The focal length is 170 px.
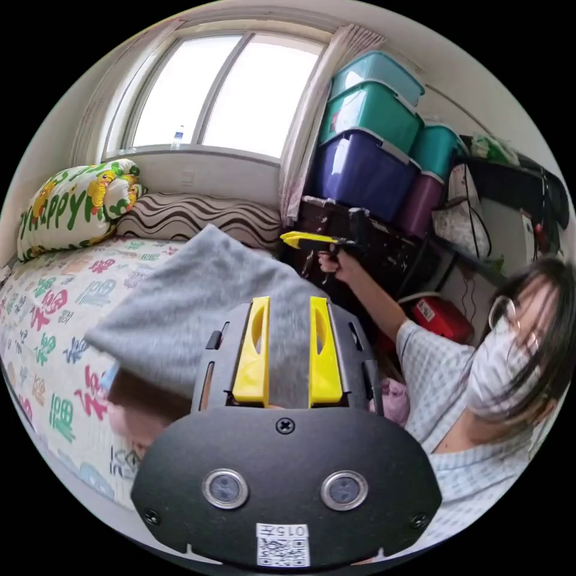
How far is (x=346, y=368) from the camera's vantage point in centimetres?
7.1

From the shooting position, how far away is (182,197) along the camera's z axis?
64.9cm

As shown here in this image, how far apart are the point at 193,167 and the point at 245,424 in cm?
124.9

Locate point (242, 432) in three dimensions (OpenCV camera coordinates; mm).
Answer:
(-16, 45, 42)

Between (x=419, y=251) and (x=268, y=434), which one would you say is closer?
(x=268, y=434)

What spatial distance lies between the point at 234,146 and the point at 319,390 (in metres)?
1.28

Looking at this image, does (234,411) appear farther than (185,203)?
No

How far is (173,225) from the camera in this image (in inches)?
25.43

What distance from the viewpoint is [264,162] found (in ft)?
2.85

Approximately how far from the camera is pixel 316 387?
2.53 inches

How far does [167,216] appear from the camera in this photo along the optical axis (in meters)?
0.62

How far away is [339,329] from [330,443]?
0.197 feet

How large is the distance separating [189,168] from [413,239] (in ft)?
4.29

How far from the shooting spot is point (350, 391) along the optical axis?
6.1 centimetres

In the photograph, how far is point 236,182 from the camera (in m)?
0.87

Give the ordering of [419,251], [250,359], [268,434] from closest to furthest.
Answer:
1. [268,434]
2. [250,359]
3. [419,251]

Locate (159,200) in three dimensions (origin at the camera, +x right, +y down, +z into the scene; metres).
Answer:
(-0.651, -0.452, 0.603)

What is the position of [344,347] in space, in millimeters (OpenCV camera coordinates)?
(27, 28, 81)

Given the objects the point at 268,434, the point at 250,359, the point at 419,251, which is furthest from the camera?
the point at 419,251

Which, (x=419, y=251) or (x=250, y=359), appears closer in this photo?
(x=250, y=359)

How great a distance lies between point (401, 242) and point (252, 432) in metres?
0.78

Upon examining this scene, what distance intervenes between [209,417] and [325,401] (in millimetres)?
45

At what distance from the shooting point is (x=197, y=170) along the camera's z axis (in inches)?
30.93
